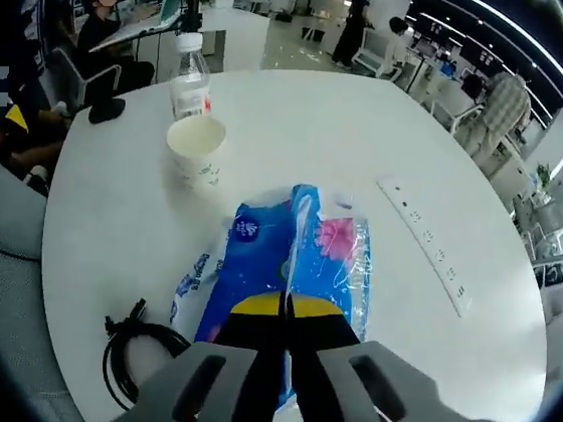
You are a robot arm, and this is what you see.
Query: What's the straight distance from the point at [380, 57] over to the white power strip seen at [428, 245]? Write "None" for anything that's not in the picture.
Result: 2695 mm.
Query: Where in the image can you see the small bottle? Write "None" for anything that's not in the picture.
Result: [190, 79]
Query: The paper cup seen at [197, 150] vs the point at [433, 294], which is nearer the lens? Write "None" for anything that's not in the picture.
Result: The paper cup seen at [197, 150].
